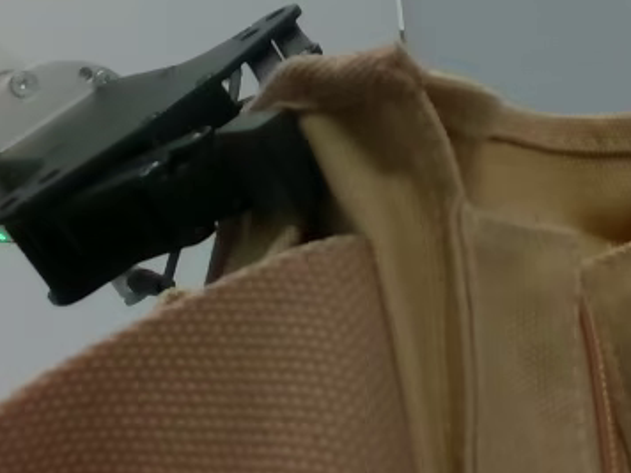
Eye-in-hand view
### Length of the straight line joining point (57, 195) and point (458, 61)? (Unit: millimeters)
709 millimeters

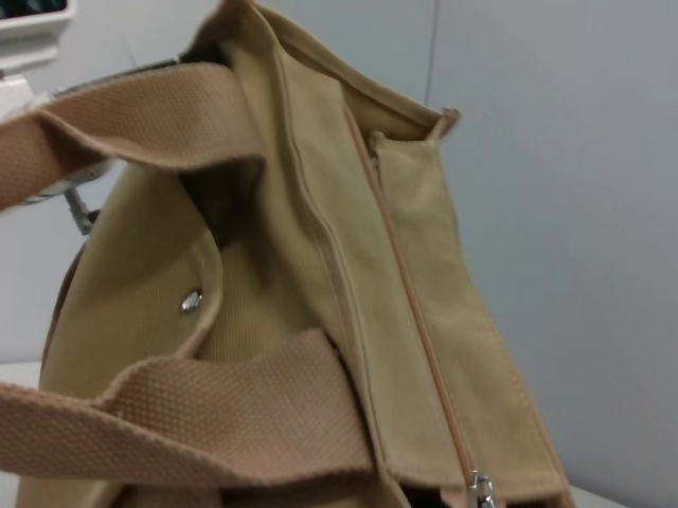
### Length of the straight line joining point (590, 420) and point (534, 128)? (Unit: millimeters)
296 millimeters

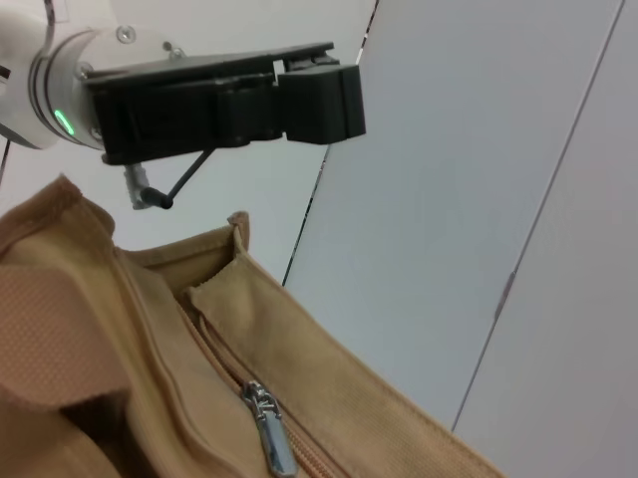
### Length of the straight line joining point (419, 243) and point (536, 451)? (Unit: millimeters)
267 millimeters

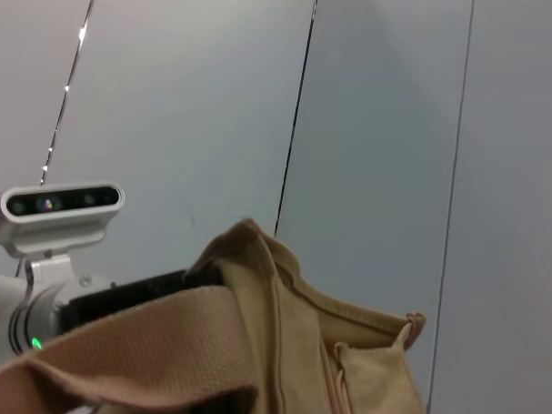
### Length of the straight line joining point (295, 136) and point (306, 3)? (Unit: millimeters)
273 millimeters

